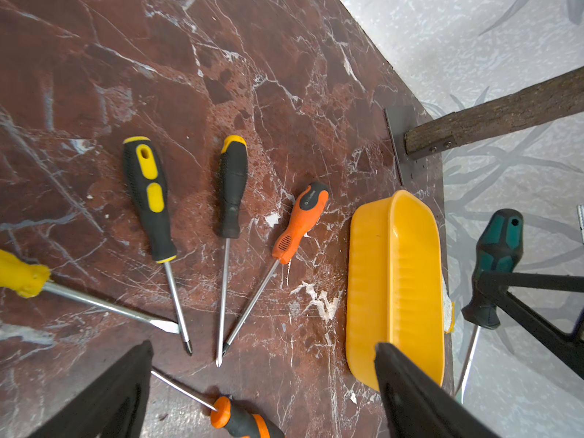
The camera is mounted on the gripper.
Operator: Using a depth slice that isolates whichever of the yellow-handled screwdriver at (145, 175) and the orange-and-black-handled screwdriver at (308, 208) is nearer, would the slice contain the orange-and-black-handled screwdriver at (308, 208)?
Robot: no
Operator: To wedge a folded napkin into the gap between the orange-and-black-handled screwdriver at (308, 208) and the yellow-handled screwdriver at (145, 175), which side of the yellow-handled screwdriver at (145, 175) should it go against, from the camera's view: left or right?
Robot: right
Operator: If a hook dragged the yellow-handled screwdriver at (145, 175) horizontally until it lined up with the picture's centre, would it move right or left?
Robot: right
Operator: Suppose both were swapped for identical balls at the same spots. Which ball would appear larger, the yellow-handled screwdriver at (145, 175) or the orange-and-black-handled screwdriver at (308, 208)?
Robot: the yellow-handled screwdriver
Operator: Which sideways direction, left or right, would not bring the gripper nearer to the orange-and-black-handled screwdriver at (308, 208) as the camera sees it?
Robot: left
